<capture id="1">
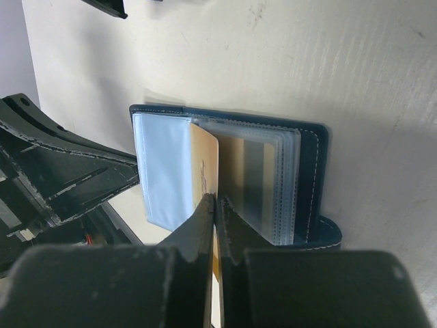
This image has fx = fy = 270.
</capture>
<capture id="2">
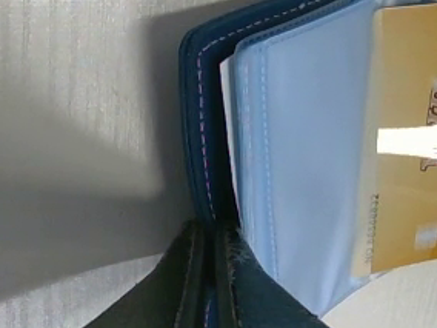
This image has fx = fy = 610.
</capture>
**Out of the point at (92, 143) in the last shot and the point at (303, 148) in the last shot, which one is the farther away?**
The point at (303, 148) in the last shot

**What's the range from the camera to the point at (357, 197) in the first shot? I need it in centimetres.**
Around 11.3 centimetres

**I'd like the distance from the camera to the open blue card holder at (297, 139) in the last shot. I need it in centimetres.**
Around 14.6 centimetres

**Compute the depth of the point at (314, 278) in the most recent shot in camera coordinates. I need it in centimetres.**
Around 17.0 centimetres

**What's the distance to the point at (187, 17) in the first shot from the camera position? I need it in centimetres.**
Around 16.1 centimetres

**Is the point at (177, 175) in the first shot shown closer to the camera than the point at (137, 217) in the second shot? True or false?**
False

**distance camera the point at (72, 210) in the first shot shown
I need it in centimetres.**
Around 21.4 centimetres

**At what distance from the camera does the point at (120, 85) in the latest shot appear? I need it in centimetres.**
Around 12.1 centimetres

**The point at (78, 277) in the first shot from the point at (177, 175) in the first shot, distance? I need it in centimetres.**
Around 16.6 centimetres

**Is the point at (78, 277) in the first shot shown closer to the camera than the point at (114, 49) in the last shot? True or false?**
True

